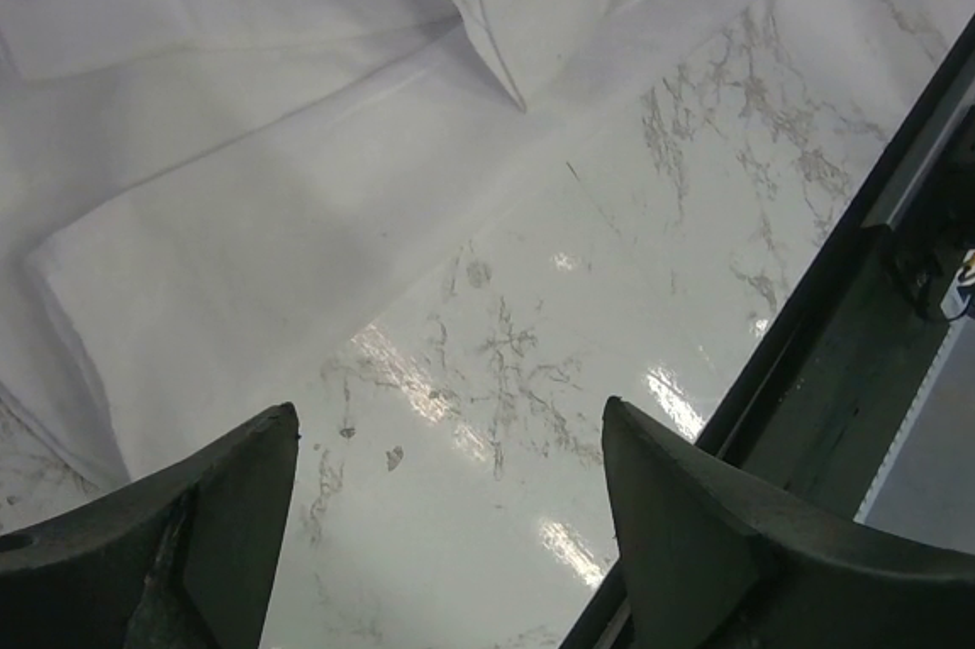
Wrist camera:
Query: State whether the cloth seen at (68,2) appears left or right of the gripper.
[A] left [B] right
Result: [A]
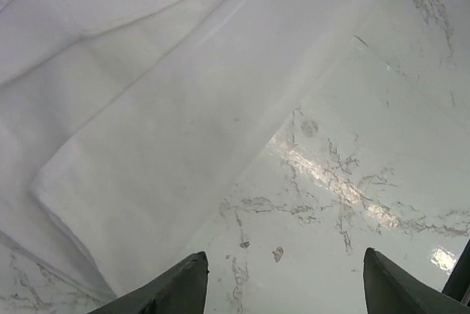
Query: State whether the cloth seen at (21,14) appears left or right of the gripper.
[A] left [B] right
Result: [A]
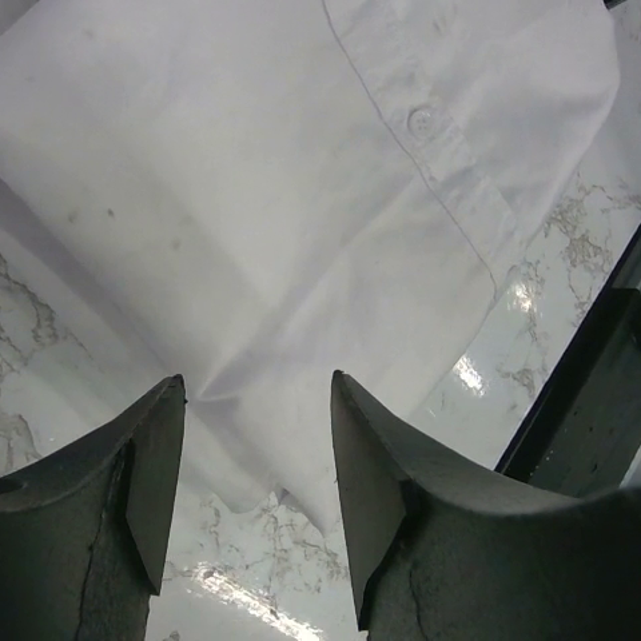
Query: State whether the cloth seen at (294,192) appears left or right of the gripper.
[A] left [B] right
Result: [B]
